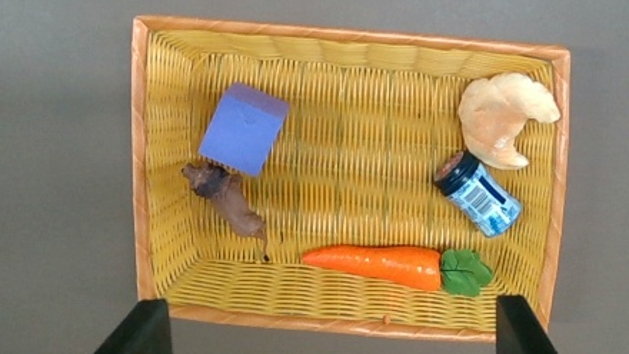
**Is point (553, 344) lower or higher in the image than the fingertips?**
Point (553, 344) is lower in the image.

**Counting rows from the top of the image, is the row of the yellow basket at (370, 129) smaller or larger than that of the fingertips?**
The row number is smaller for the yellow basket at (370, 129).

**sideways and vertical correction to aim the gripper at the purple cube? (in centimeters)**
The offset is 9.6 centimetres to the left and 0.9 centimetres up.

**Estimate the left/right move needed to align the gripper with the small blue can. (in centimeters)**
10.3 centimetres to the right or so.

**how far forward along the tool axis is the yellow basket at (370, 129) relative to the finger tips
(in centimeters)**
40.1 centimetres in the pointing direction.

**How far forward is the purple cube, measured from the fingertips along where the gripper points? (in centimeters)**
33.9 centimetres ahead.

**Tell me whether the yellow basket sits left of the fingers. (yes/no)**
No

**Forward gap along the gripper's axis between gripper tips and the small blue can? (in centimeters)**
The small blue can is 35.6 centimetres ahead.

